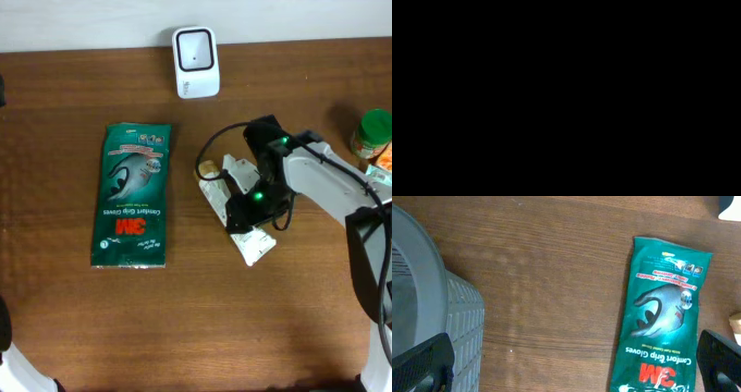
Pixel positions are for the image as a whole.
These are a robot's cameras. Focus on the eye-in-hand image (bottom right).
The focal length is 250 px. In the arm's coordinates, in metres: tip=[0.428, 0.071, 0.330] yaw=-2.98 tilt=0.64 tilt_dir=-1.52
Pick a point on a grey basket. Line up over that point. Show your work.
Grey basket: pixel (393, 312)
Spot straight below the gripper: (558, 313)
Error right in the image ≈ -0.263 m
Error up in the image ≈ -0.002 m
Image right, in the arm's axes = (cos(yaw), sin(yaw)) = (cos(-2.98), sin(-2.98)) = (-0.987, -0.161)
Image up, in the arm's axes = (-sin(yaw), cos(yaw)) = (0.161, -0.987)
Move = error right × image right + error up × image up = -0.263 × (-0.987, -0.161) + (-0.002) × (0.161, -0.987) = (0.259, 0.044) m
New position = tip + move = (0.428, 0.071) + (0.259, 0.044) = (0.687, 0.115) m
Distance to move = √(0.259² + 0.044²) = 0.263 m
Lined up before moving (within 0.02 m)? 0.263 ≥ 0.02, so no
